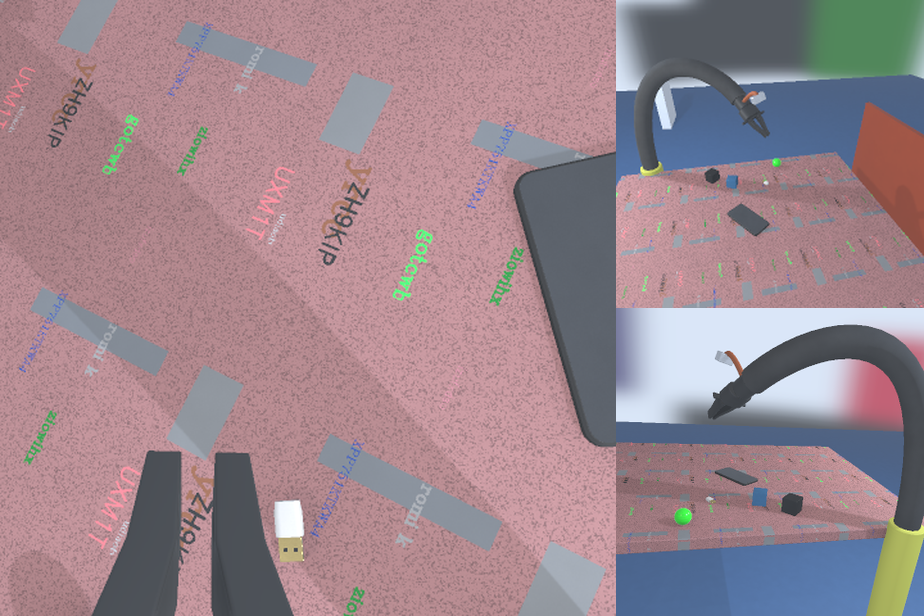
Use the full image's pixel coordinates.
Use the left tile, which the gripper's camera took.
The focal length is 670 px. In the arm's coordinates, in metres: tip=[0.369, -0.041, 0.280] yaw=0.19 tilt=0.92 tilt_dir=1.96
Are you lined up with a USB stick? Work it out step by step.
USB stick: at (289, 530)
Going straight down, the gripper lands at: (308, 471)
Error right in the image ≈ -0.010 m
Error up in the image ≈ -0.029 m
Image right, in the arm's axes = (cos(yaw), sin(yaw)) = (cos(0.19), sin(0.19)) = (0.982, 0.189)
Image up, in the arm's axes = (-sin(yaw), cos(yaw)) = (-0.189, 0.982)
Move = error right × image right + error up × image up = -0.010 × (0.982, 0.189) + (-0.029) × (-0.189, 0.982) = (-0.004, -0.030) m
New position = tip + move = (0.369, -0.041) + (-0.004, -0.030) = (0.365, -0.071) m
Length of the move = √((-0.004)² + (-0.030)²) = 0.030 m
Lined up (within 0.02 m)? 0.030 ≥ 0.02, so no
